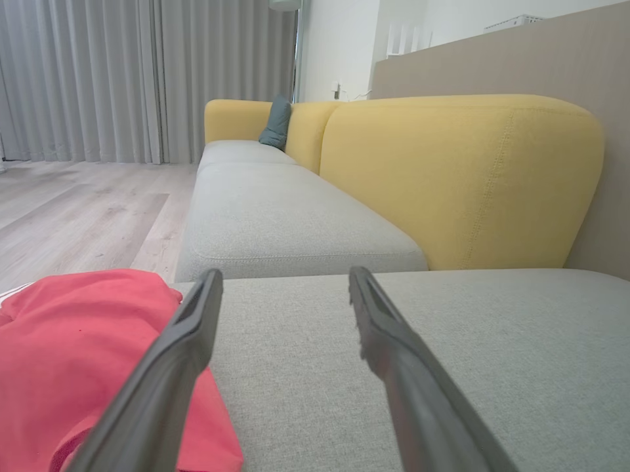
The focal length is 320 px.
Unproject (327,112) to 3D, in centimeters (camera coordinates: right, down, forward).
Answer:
(6.3, -64.3, 170.4)

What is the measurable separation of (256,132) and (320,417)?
8.863 ft

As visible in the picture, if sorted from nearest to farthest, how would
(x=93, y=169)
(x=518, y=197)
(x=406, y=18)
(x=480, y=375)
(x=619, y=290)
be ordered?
(x=480, y=375) → (x=619, y=290) → (x=518, y=197) → (x=406, y=18) → (x=93, y=169)

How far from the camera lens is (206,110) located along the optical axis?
2689 mm

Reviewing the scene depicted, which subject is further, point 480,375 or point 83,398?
point 480,375

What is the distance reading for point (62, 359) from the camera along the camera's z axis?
0.648 ft

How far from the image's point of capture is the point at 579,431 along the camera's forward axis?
26.7 cm

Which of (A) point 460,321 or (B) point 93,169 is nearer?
(A) point 460,321

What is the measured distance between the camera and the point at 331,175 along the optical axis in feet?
5.02

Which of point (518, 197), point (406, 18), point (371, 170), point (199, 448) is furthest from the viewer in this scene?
point (406, 18)

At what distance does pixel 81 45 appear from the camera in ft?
9.41

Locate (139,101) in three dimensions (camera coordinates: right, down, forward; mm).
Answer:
(-1802, -1388, 3162)

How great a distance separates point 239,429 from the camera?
0.764 ft

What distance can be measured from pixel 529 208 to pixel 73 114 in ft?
12.81

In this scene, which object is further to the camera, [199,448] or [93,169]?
[93,169]

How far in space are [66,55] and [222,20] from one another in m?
1.55

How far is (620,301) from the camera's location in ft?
1.69

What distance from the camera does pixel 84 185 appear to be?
7.574 ft

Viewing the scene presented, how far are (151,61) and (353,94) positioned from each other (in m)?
2.28

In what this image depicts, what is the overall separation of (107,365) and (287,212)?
0.62 m

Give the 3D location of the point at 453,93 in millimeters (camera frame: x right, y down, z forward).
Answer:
(501, -519, 1226)

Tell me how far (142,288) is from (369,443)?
22.7 centimetres

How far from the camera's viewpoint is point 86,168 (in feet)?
9.38
